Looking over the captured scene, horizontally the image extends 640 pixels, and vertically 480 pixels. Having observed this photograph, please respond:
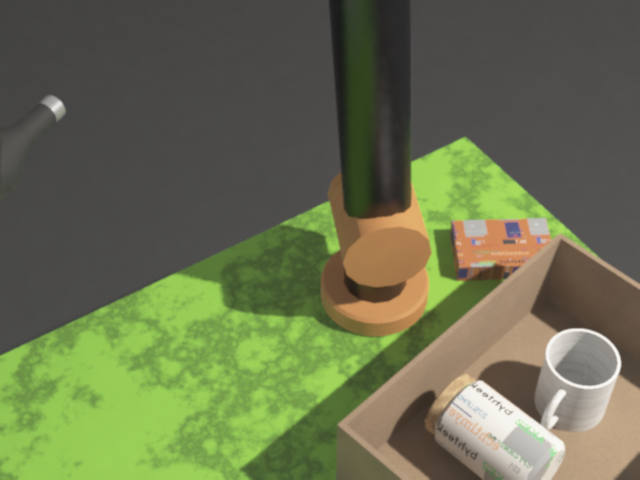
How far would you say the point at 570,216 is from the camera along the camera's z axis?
2.57 metres

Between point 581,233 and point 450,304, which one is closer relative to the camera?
point 450,304

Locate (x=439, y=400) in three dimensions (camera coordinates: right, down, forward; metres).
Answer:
(0.137, 0.184, 1.235)

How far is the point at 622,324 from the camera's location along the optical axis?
1.35 metres

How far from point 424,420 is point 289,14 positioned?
200.9 cm

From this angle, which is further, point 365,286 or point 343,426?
point 365,286

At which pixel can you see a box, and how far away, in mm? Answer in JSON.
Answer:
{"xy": [495, 246], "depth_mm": 1463}

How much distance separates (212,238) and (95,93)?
62.7 cm

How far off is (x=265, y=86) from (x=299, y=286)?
151.7 centimetres

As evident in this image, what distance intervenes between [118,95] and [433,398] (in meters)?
1.78

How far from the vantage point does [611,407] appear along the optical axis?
132.1 centimetres

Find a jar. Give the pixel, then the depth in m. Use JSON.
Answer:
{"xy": [492, 433], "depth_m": 1.198}

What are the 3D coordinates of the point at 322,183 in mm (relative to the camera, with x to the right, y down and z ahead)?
(6, -139, 2642)

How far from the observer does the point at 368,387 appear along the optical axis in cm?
134.4

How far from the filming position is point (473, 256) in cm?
145.1

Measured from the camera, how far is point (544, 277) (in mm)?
1386

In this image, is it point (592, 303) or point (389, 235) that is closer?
point (389, 235)

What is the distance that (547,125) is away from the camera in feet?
9.14

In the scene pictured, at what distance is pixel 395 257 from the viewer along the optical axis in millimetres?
1301
